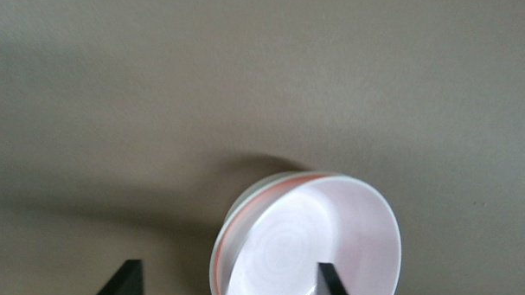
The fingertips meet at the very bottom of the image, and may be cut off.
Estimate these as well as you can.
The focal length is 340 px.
lateral offset of the pink bowl @ (317,233) from the gripper fingers? No need to be exact. Reply in plain English. Answer: Probably 2 inches right.
Which way and how far, on each of its three axes, should the hand travel to reach the white bowl @ (223,246)? No need to be exact. Reply in plain English. Answer: Looks like 0 inches left, 0 inches up and 1 inch forward.
If I'm looking through this camera, how far away is the pink bowl @ (317,233)? No need to be exact. Reply in plain English. Answer: I'd estimate 9 inches.
